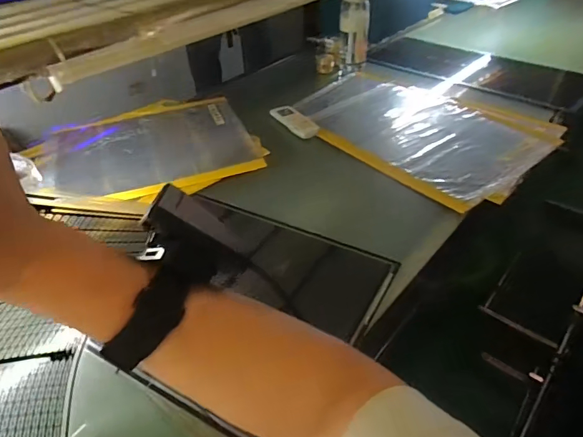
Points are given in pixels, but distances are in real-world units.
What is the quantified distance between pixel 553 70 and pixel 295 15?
1174 mm

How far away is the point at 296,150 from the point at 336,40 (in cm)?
49.6

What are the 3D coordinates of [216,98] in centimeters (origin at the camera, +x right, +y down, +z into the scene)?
(-19.7, -31.3, 114.7)

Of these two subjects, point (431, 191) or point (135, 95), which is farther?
point (135, 95)

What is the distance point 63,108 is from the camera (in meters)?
1.953

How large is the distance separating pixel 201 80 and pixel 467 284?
1569 mm

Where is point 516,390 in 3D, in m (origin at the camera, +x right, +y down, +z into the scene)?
(0.775, 0.596, 1.486)

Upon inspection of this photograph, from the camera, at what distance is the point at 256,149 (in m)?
0.981

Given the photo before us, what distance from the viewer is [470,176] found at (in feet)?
2.981

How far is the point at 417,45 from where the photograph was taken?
153.6cm

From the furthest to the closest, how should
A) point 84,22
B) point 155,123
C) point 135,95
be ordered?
point 135,95 → point 155,123 → point 84,22

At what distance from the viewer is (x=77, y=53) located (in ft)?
2.117

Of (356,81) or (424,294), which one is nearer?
(356,81)

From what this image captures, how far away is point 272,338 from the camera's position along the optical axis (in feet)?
0.866

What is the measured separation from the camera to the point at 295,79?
1.410m

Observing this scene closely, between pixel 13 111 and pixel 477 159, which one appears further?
pixel 13 111

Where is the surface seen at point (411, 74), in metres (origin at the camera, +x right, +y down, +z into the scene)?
(0.435, -0.523, 1.615)

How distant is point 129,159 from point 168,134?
11.7 centimetres

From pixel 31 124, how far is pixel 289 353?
79.05 inches

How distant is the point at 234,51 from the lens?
2.444 meters

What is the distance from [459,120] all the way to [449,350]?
1.027 metres

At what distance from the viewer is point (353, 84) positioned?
129.9 cm

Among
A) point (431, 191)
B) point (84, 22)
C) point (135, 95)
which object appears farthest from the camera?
point (135, 95)
